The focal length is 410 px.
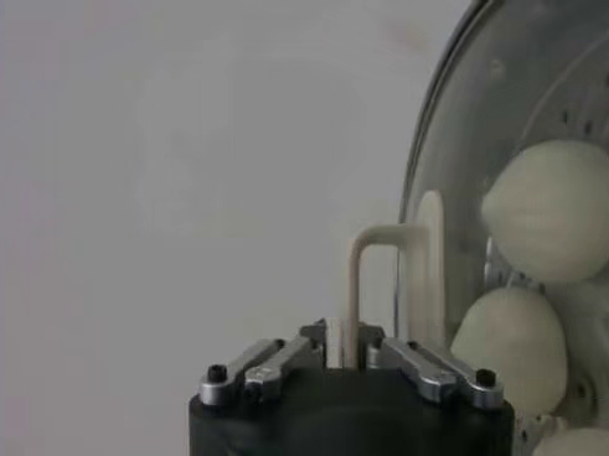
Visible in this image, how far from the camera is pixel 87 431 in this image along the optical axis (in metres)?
0.441

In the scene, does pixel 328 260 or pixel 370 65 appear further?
pixel 370 65

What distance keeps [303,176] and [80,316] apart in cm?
30.2

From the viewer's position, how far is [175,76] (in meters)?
0.539

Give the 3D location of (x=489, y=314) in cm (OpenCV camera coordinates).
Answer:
(10.4, 4.8, 22.4)

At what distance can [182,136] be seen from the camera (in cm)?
51.7

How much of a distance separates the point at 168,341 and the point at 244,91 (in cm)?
32.2

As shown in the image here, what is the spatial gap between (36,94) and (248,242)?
0.325 m

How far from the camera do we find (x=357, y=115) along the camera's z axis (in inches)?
20.95

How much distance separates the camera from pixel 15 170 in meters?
0.501

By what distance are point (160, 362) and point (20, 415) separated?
15.4cm

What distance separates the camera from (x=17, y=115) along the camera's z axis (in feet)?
1.692

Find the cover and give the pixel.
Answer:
[447,149]

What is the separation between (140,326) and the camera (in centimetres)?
46.6

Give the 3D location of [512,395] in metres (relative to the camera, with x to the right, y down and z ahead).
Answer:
(0.110, 0.088, 0.207)

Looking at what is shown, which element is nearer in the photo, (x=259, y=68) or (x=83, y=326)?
(x=83, y=326)

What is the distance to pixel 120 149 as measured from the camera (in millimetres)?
511
